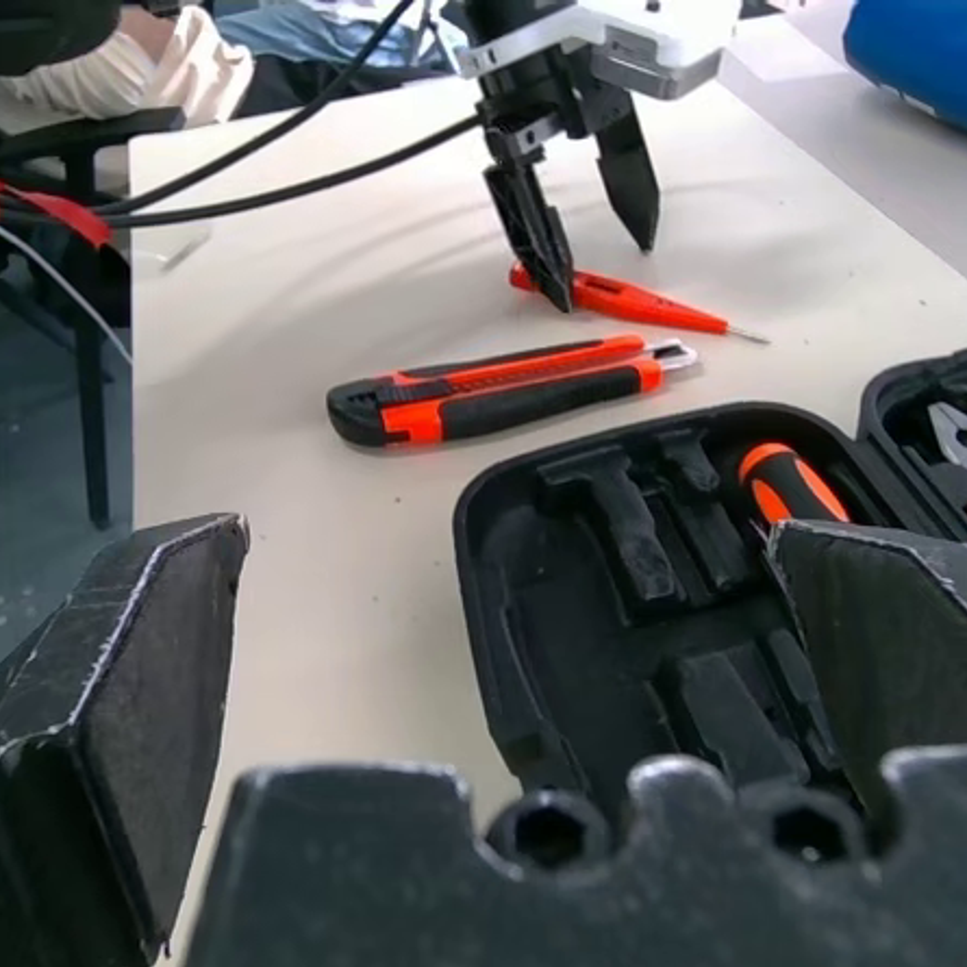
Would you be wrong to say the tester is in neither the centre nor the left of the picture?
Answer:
no
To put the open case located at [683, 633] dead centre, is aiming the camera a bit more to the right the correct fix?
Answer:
yes
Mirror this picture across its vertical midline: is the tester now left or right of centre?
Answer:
left
